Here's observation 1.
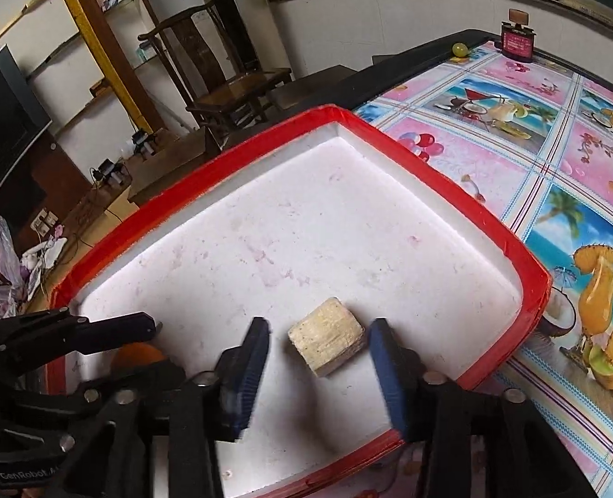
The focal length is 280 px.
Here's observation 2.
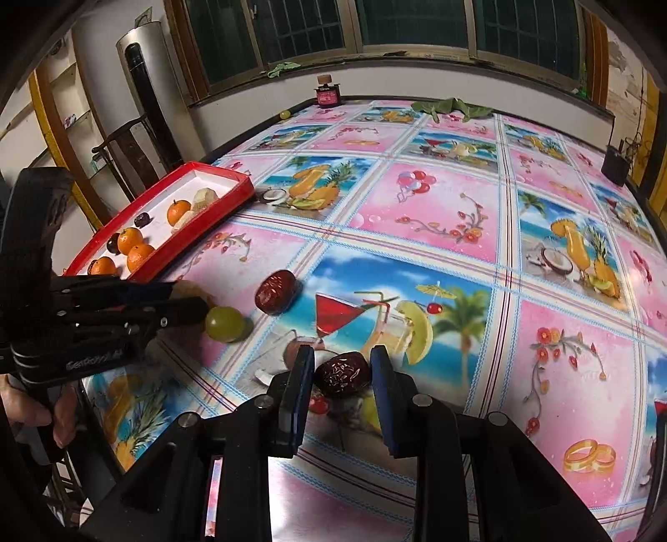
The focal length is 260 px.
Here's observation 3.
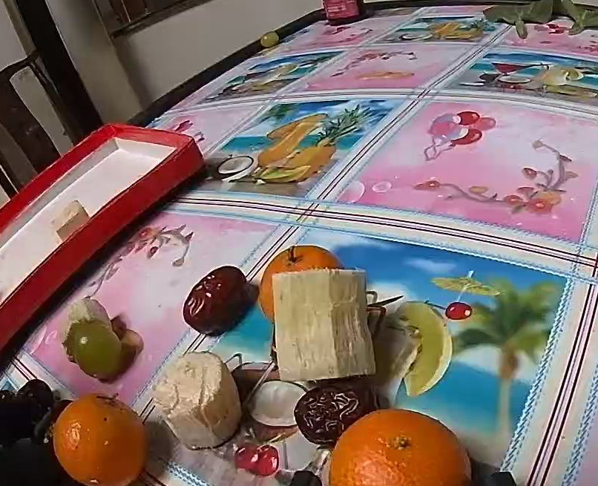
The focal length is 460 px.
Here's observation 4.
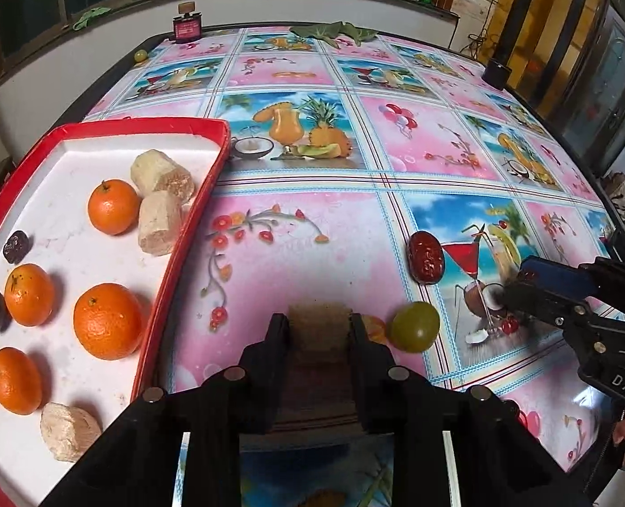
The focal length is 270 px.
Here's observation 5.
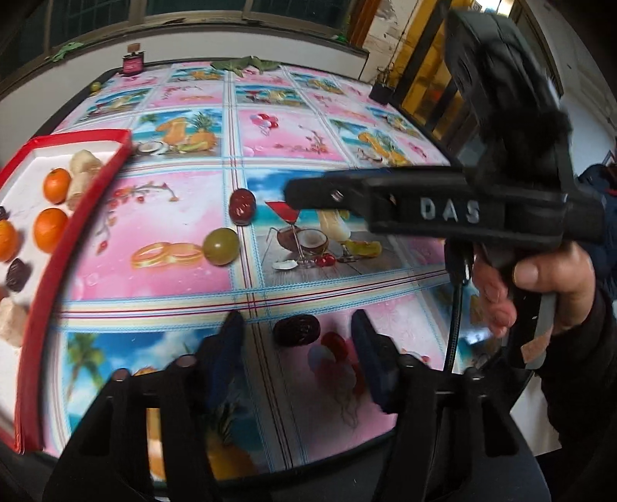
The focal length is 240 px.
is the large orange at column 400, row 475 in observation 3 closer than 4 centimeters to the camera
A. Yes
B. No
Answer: B
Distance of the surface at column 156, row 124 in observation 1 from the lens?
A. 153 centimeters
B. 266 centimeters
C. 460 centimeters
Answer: A
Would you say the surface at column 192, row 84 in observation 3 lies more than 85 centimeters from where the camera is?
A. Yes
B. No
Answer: B
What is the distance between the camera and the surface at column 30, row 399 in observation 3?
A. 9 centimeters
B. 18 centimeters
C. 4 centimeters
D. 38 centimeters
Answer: B
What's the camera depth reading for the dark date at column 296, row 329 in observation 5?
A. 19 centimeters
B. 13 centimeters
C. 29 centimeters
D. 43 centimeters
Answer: B
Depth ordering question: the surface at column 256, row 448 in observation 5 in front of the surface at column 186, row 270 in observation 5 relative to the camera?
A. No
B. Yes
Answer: B
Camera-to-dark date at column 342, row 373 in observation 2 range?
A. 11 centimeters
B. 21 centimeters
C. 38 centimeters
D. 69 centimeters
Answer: A
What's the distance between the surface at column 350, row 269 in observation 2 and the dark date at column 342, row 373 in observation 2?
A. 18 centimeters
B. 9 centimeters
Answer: B
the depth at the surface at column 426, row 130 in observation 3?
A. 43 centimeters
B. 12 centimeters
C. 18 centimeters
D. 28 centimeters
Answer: D
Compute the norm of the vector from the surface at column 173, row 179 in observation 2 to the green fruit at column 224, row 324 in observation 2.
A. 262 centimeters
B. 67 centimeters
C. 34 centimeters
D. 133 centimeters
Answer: C
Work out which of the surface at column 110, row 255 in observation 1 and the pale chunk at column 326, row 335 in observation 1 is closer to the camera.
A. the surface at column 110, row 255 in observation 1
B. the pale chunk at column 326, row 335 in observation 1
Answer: B
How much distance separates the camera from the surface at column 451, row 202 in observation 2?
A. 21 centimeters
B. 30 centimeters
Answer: A
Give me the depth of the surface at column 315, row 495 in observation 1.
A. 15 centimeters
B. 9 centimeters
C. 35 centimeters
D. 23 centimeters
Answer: B
